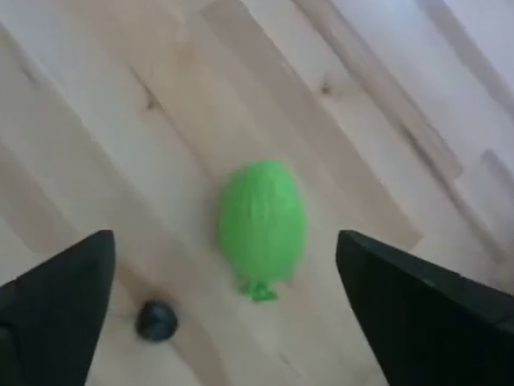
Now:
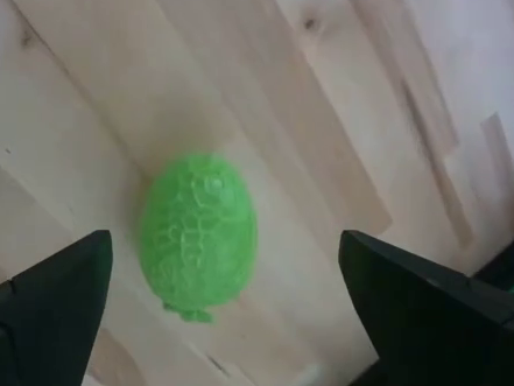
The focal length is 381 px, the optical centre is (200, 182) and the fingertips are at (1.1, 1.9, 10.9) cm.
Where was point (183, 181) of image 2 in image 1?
[248, 173]
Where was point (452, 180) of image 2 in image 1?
[467, 200]
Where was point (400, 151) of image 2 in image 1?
[413, 175]
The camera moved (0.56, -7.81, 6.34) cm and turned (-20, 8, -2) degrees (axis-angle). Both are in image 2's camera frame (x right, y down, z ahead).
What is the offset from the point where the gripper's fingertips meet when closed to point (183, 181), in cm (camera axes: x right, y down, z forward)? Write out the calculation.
In image 1: (248, 173)
Lens distortion: small
With the camera's turn undone = (248, 173) rotated by (20, -8, 2) degrees = (198, 34)
Shift in y = 34 - 181 = -147 px
Pixels from centre = 34 - 182 = -148 px
Depth = (focal length * move down - pixels from centre * move ahead) / shift = (381 * (-7.81) - (-148) * 6.34) / (-147) = (-2975.61 - (-938.32)) / (-147) = -2037.29 / (-147) = 13.9 cm
Right of the camera = (x - centre x) * depth / focal length = (183 - 200) * 13.9 / 381 = -0.6 cm
Down from the camera = (y - centre y) * depth / focal length = (181 - 182) * 13.9 / 381 = 0.0 cm
From the fingertips = (right, down, depth) - fingertips = (-0.6, 0.0, 13.9) - (1.1, 1.9, 10.9) = (-1.7, -1.9, 3.0) cm
Between the fingers? no
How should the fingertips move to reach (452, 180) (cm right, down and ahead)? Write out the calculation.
In image 1: (467, 200)
Lens distortion: small
With the camera's turn undone = (467, 200) rotated by (20, -8, 2) degrees = (404, 76)
Shift in y = 76 - 180 = -104 px
Pixels from centre = 76 - 182 = -106 px
Depth = (focal length * move down - pixels from centre * move ahead) / shift = (381 * (-7.81) - (-106) * 6.34) / (-104) = (-2975.61 - (-672.04)) / (-104) = -2303.57 / (-104) = 22.1 cm
Right of the camera ~ 14.8 cm
Down from the camera ~ -0.1 cm
From the fingertips = (right, down, depth) - fingertips = (14.8, -0.1, 22.1) - (1.1, 1.9, 10.9) = (13.7, -2.0, 11.2) cm
Between the fingers? no
